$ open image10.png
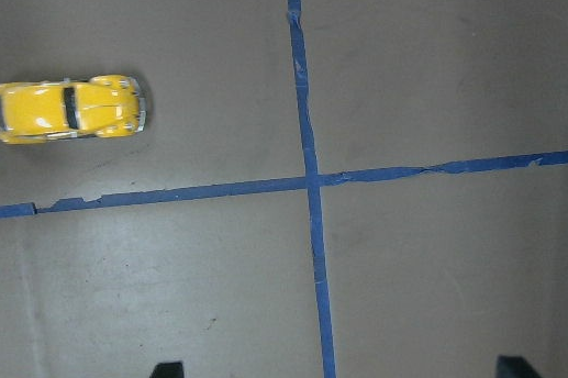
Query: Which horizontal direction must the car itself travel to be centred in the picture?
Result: right
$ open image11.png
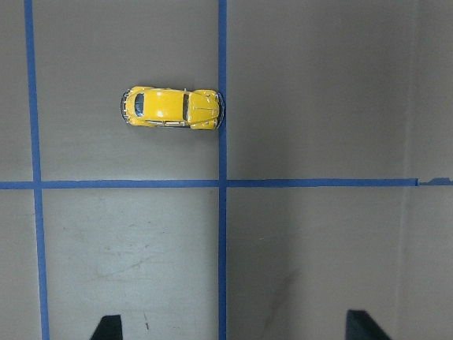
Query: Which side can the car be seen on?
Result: left
